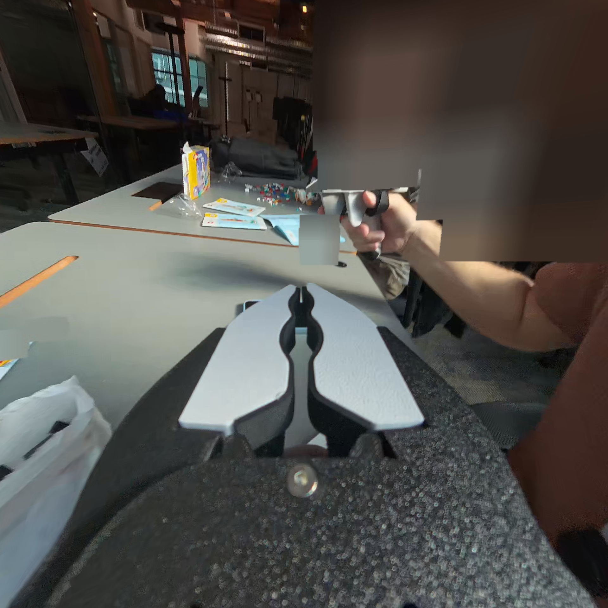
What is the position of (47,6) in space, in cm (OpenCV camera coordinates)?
(-398.7, -462.8, 397.2)

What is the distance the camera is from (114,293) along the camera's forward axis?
1.303 feet

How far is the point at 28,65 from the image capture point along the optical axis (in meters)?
3.875

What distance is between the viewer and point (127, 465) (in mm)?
56

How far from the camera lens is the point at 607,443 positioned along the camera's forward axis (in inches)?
7.75

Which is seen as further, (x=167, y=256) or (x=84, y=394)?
(x=167, y=256)

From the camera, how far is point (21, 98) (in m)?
3.930

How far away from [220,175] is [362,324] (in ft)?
4.314

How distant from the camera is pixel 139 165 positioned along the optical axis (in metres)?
3.861

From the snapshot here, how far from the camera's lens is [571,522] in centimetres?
20.6

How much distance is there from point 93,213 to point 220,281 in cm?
45.3

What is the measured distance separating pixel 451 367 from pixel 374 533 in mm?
1662

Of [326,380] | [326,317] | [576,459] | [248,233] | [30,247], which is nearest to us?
[326,380]

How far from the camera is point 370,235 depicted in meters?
0.379

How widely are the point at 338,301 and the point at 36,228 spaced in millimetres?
739

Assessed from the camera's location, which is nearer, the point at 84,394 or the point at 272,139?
the point at 84,394

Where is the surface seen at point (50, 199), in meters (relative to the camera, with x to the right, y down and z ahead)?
(-2.585, -1.061, 2.601)
